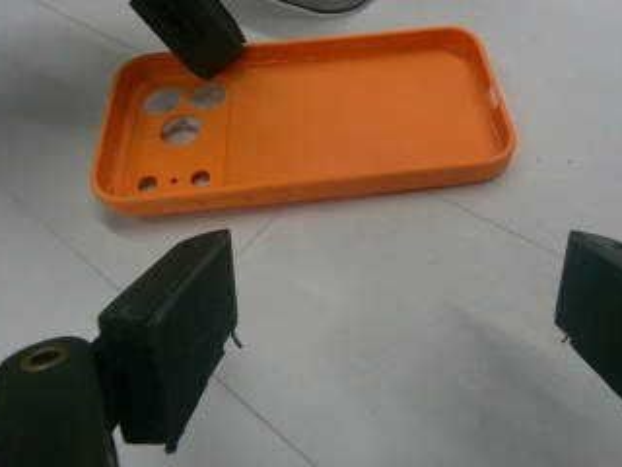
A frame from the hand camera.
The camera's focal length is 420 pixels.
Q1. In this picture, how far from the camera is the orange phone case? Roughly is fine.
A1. 18 centimetres

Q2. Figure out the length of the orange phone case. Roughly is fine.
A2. 16 centimetres

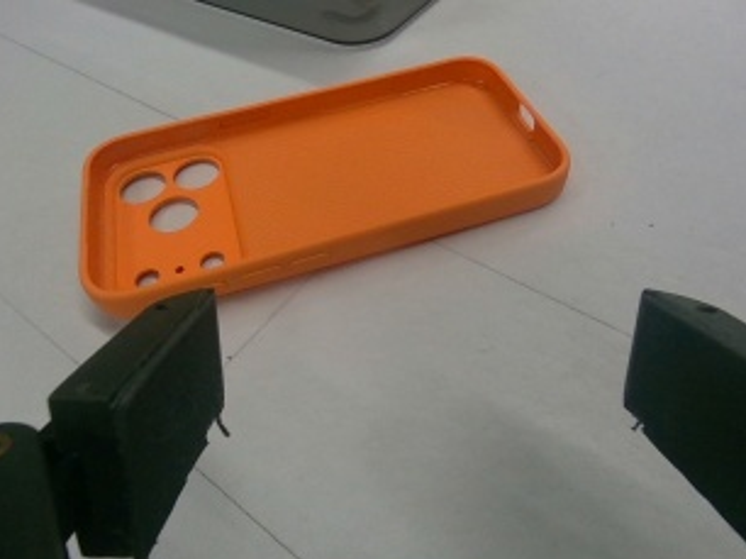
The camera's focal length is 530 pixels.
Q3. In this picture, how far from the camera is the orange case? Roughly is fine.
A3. 18 centimetres

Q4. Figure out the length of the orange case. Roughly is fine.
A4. 16 centimetres

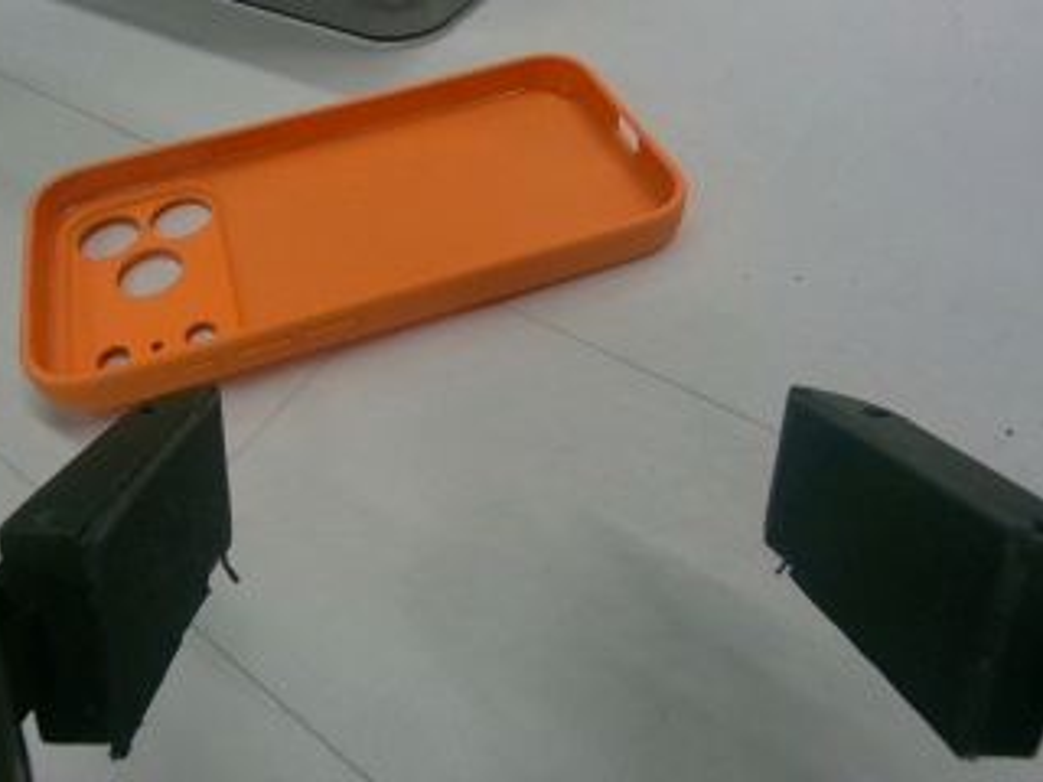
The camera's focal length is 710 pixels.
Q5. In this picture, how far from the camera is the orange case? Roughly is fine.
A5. 18 centimetres

